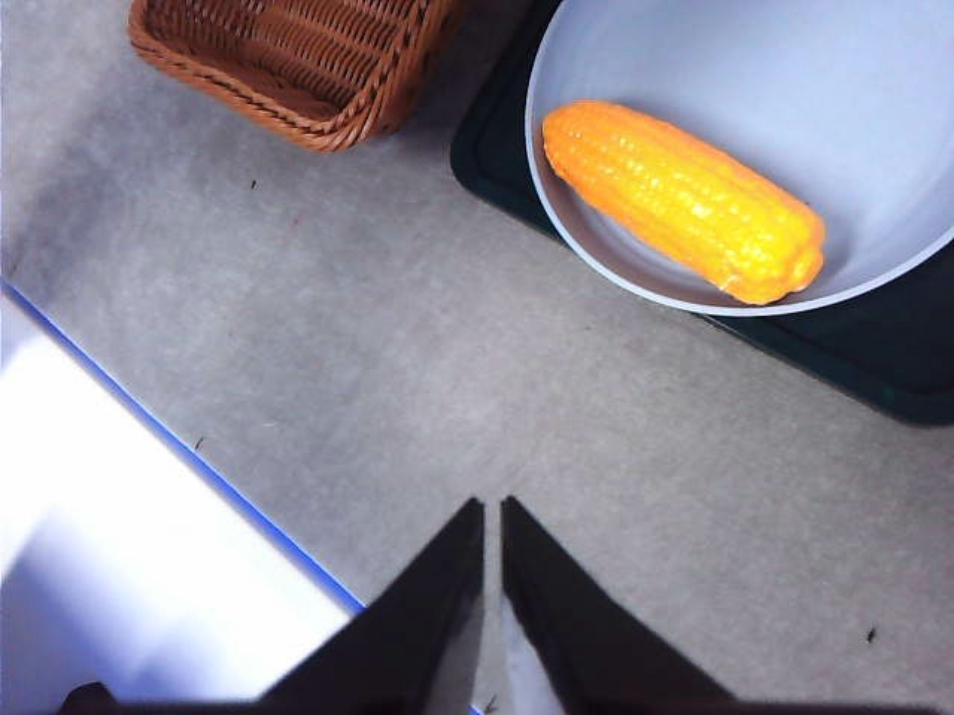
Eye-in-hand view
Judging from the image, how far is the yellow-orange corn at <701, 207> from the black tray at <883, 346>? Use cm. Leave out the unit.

9.2

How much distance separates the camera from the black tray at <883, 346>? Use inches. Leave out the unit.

10.6

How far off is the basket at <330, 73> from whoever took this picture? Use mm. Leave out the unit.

397

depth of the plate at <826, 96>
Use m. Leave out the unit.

0.293

